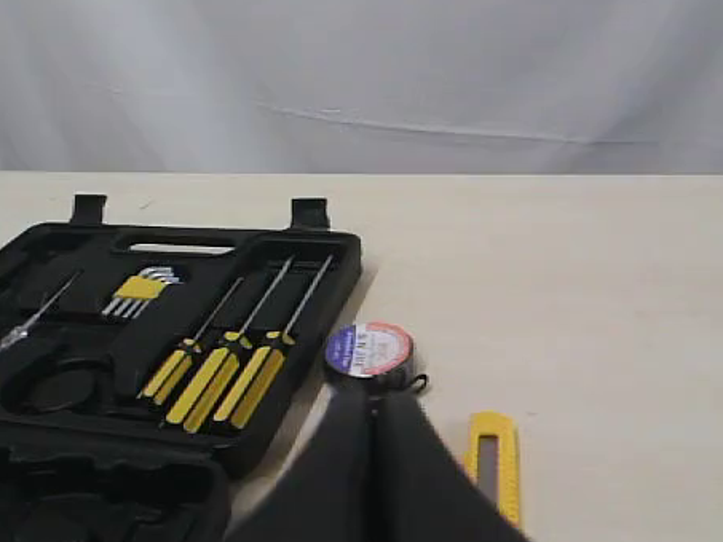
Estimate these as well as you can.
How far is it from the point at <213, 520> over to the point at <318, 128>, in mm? 696 mm.
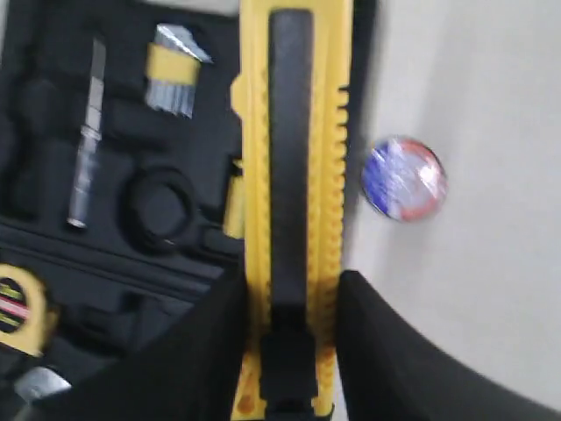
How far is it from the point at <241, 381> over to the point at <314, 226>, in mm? 47 mm.
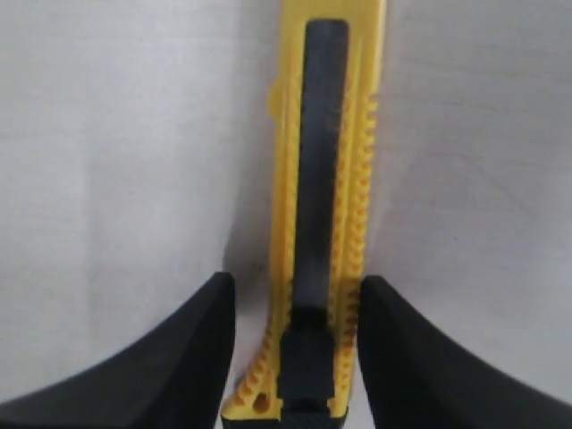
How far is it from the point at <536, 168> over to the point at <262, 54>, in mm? 74 mm.
